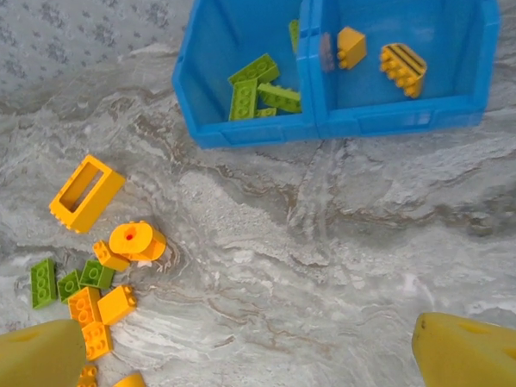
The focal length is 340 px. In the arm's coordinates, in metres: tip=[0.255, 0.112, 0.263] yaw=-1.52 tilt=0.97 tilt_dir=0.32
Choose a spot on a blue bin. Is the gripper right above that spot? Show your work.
Blue bin: pixel (451, 31)
Going straight down, the gripper lands at: (349, 361)
Gap right in the picture ≈ 0.165 m
Gap up in the picture ≈ 0.323 m
Picture right, in the arm's axes = (cos(yaw), sin(yaw)) = (cos(-1.52), sin(-1.52)) = (0.051, -0.999)
Picture up, in the arm's axes = (-sin(yaw), cos(yaw)) = (0.999, 0.051)
Move = gap right · picture right + gap up · picture up = 0.165 · (0.051, -0.999) + 0.323 · (0.999, 0.051) = (0.331, -0.148) m
Goal = tip + move = (0.255, 0.112) + (0.331, -0.148) = (0.586, -0.036) m
Length of the move = √(0.331² + (-0.148)²) = 0.363 m
Lined up (within 0.02 m)? 0.363 ≥ 0.02, so no
